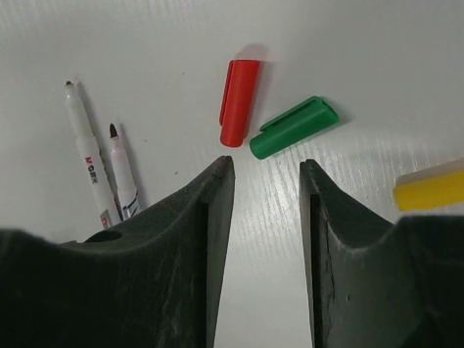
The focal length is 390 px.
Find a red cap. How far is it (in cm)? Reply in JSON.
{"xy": [242, 75], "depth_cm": 16.8}
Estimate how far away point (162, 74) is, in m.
0.186
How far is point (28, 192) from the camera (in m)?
0.233
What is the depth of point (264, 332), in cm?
21.6
